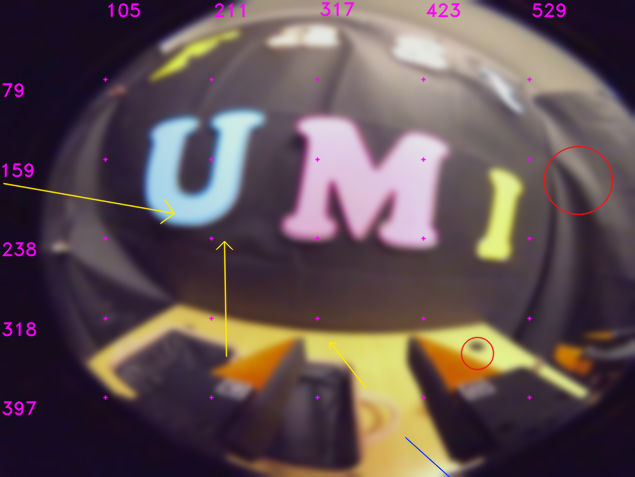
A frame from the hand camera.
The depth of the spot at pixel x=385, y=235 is 44.3 cm.
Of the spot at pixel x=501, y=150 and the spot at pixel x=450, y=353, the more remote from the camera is the spot at pixel x=501, y=150.
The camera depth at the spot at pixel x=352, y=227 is 44.4 cm.
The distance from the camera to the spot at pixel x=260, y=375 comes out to 8.5 cm.
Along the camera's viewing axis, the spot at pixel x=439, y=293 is 46.6 cm out.
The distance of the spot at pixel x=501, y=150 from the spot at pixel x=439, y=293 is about 52.2 cm.
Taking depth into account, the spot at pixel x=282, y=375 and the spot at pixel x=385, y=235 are 40.2 cm apart.
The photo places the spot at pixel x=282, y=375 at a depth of 9.0 cm.
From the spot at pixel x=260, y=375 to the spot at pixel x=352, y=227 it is 38.9 cm.
